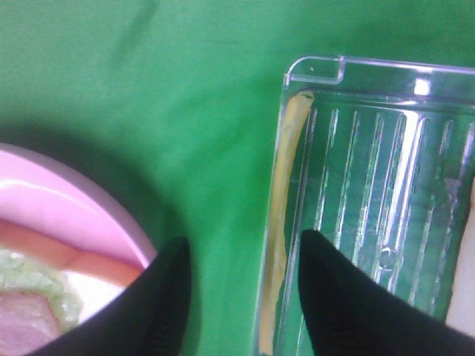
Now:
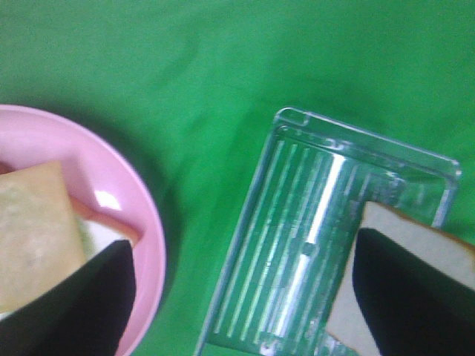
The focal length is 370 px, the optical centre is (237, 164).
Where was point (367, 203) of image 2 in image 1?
[473, 180]
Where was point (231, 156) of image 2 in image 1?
[243, 145]
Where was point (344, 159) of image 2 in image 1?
[423, 116]
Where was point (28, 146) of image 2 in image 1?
out of view
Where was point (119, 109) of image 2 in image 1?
[74, 110]
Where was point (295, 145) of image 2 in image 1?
[336, 111]
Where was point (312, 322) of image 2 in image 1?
out of view
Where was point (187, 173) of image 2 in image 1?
[185, 181]
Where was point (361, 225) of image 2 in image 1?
[470, 216]
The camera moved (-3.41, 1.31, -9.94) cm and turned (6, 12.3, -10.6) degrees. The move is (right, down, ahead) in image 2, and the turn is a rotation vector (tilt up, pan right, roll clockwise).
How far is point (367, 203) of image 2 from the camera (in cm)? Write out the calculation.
Match in image 1: (473, 180)
Lens distortion: small
Without the rotation = (473, 180) rotated by (-6, -12.3, 10.6) degrees = (367, 248)
Disparity in y = 248 - 203 = 45 px
Pixels from centre = 248 - 164 = 84 px
Depth = (focal length * move down - pixels from centre * move ahead) / disparity = (370 * 1.31 - 84 * (-9.94)) / 45 = (484.7 - (-834.96)) / 45 = 1319.66 / 45 = 29.3 cm
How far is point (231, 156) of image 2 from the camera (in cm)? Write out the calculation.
Match in image 1: (243, 145)
Lens distortion: small
Without the rotation = (243, 145) rotated by (-6, -12.3, 10.6) degrees = (163, 178)
Disparity in x = 163 - 231 = -68 px
Pixels from centre = 163 - 237 = -74 px
Depth = (focal length * move right - pixels from centre * move ahead) / disparity = (370 * (-3.41) - (-74) * (-9.94)) / (-68) = (-1261.7 - 735.56) / (-68) = -1997.26 / (-68) = 29.4 cm
